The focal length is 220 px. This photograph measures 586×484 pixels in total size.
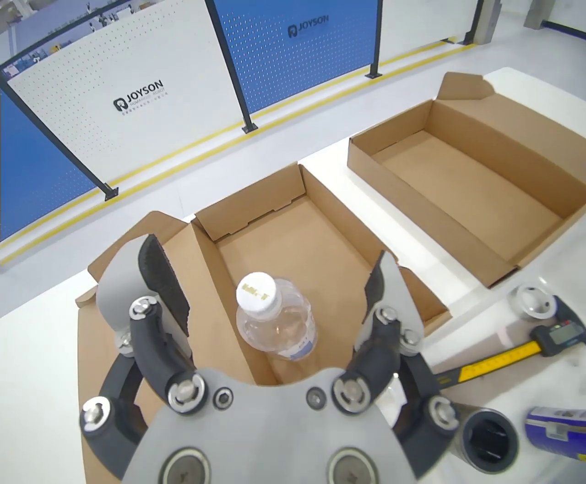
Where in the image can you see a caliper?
(560,333)

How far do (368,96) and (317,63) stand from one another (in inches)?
23.23

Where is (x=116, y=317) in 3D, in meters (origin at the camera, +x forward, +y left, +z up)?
(0.089, 0.067, -0.031)

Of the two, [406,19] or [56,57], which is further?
[406,19]

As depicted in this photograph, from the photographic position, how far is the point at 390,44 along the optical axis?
219.2 centimetres

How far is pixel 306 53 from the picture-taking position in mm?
1905

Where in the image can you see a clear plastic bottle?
(276, 315)

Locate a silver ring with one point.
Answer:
[531, 305]

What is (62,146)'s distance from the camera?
1597 millimetres

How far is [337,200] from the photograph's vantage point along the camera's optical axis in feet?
1.097

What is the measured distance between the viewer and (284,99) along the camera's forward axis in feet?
7.072

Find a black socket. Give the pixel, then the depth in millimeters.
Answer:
(486, 440), 161 millimeters

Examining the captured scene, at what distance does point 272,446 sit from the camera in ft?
0.162

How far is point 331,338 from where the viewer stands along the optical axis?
29.5 cm

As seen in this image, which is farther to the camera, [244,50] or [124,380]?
[244,50]

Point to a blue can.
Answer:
(556, 423)

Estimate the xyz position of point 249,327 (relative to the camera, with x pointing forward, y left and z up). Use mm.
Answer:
(188, 24, -72)

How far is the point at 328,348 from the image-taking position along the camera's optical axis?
0.289 m

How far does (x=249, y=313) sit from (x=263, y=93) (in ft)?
7.667

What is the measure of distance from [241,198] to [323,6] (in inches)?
92.03

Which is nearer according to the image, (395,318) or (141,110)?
(395,318)

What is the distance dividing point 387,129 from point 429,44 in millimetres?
3376
